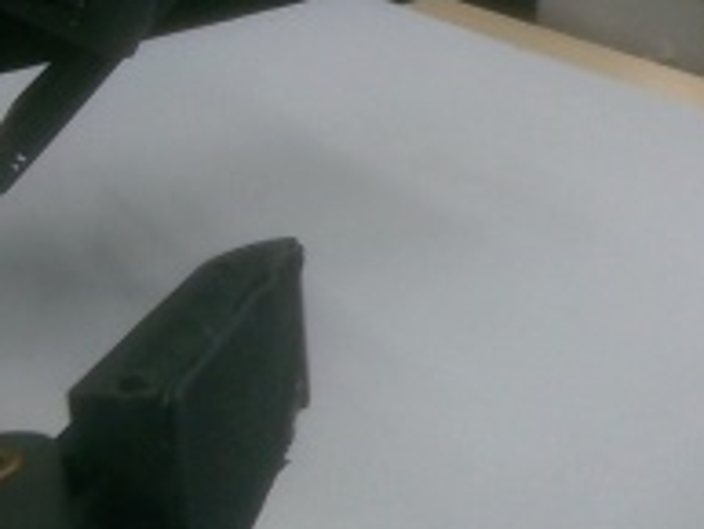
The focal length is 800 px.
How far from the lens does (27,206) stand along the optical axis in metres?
0.414

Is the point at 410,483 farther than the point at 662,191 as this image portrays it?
No

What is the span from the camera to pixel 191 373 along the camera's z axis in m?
0.071

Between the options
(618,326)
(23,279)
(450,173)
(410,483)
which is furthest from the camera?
(450,173)

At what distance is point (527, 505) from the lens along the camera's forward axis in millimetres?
237

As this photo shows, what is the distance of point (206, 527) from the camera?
74 millimetres

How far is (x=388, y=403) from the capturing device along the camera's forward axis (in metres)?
0.280

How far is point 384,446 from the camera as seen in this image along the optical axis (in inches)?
10.36

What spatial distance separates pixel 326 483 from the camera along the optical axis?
253mm

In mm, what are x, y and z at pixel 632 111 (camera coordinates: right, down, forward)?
(172, -94, 463)

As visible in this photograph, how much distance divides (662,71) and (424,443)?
0.416m

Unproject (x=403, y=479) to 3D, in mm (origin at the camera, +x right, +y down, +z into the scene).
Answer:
(17, 67, 251)

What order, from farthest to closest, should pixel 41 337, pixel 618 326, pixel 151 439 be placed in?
pixel 41 337 > pixel 618 326 > pixel 151 439

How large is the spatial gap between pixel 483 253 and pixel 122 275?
0.501 ft

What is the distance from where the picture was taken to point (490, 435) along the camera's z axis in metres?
0.261

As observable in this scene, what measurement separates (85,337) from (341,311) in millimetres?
95

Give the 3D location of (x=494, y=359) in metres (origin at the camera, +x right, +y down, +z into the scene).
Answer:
(0.053, 0.035, 0.291)

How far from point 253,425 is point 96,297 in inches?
10.96

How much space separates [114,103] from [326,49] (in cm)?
14.9

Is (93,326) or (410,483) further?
(93,326)

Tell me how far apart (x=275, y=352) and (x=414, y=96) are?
427mm

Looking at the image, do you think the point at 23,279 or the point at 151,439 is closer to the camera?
the point at 151,439

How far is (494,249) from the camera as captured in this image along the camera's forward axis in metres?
0.352
